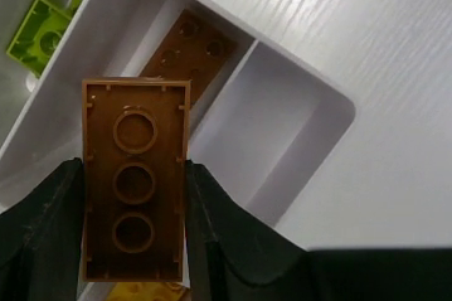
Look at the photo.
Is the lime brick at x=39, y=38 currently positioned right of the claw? No.
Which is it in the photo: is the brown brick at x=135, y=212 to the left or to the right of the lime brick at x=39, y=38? Right.
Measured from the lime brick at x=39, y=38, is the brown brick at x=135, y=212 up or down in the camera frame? Down.
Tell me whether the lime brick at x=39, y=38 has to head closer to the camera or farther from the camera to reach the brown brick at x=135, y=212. Closer.
